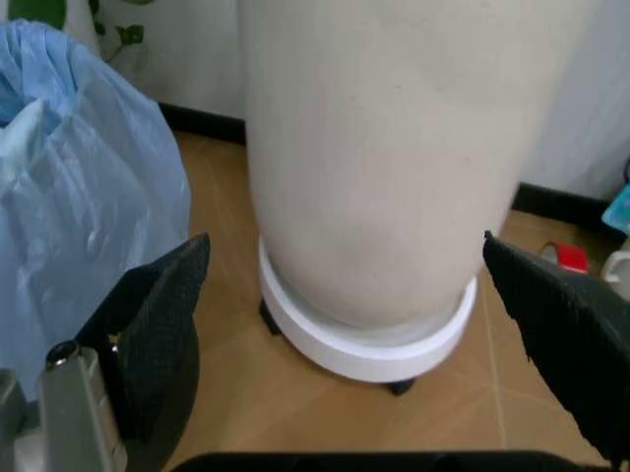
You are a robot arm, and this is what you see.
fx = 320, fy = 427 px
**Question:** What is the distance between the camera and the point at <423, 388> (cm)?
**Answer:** Roughly 53.4 centimeters.

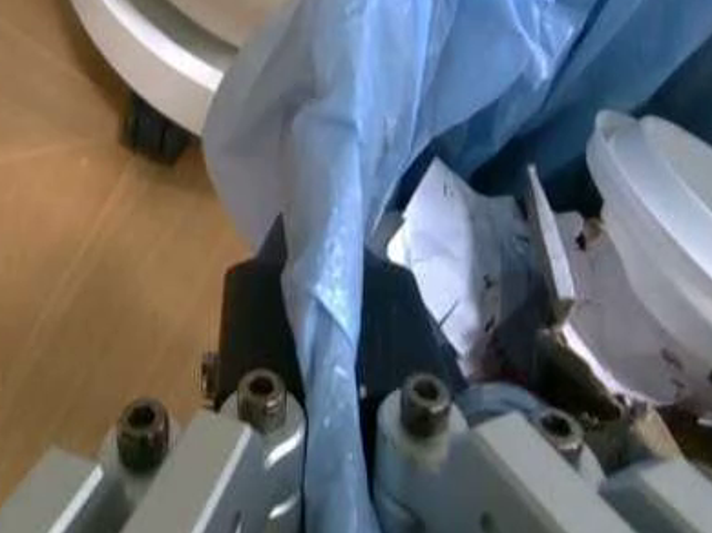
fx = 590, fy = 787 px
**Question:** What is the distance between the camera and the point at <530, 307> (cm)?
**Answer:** Roughly 18.8 centimeters.

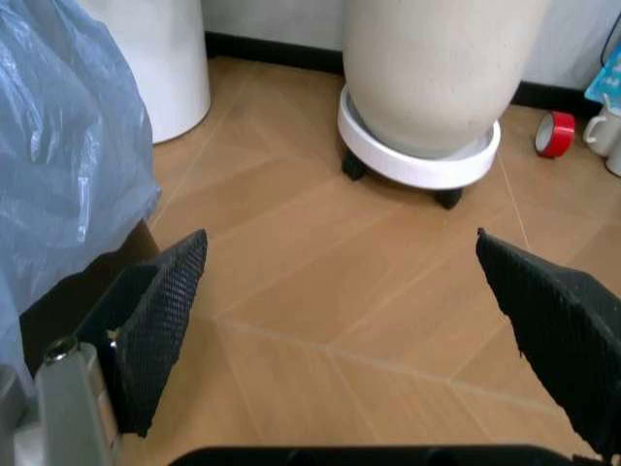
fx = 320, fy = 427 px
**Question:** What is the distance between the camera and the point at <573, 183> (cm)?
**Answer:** Roughly 81.1 centimeters.

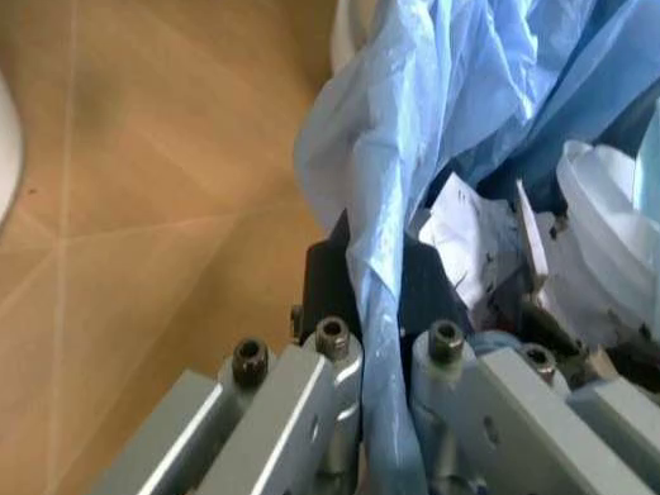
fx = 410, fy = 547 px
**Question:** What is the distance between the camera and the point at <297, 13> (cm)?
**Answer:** Roughly 66.1 centimeters.

